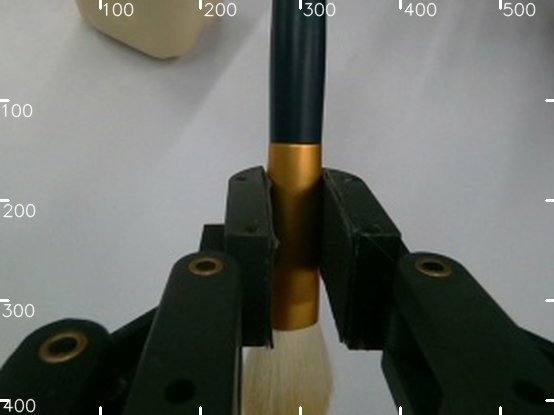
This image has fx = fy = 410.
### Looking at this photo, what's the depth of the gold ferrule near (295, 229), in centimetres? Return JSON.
{"value_cm": 9.0}

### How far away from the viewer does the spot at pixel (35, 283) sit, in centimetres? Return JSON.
{"value_cm": 20.7}

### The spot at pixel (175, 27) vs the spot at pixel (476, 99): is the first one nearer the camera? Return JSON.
{"value": true}

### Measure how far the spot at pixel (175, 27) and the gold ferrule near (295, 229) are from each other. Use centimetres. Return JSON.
{"value_cm": 20.5}

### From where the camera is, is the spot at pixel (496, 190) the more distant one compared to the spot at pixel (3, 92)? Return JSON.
{"value": true}

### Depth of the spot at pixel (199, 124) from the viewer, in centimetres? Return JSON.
{"value_cm": 26.6}

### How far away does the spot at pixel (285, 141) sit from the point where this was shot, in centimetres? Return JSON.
{"value_cm": 8.6}

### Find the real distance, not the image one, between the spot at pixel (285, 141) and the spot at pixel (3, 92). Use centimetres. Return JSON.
{"value_cm": 23.9}

